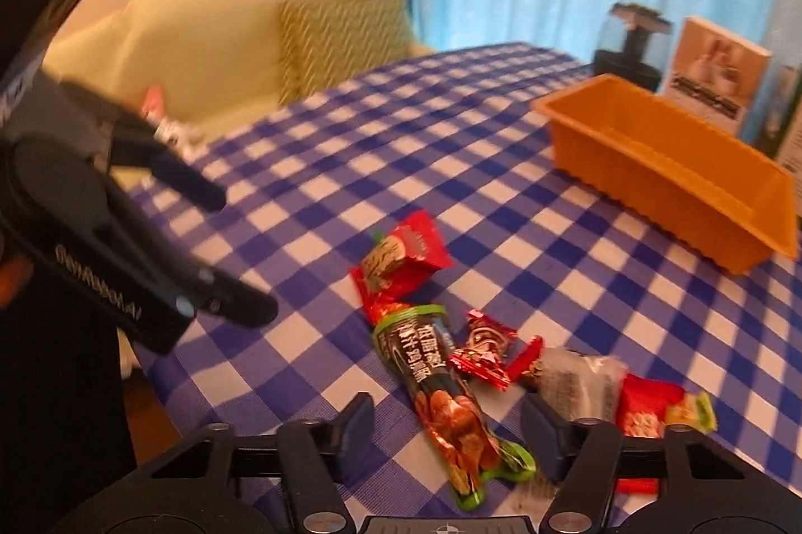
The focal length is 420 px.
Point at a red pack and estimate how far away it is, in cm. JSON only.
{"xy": [412, 251], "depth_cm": 24.3}
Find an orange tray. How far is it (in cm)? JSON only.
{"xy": [626, 120], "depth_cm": 46.2}
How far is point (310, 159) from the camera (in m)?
0.374
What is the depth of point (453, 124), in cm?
44.4
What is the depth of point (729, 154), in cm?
39.2
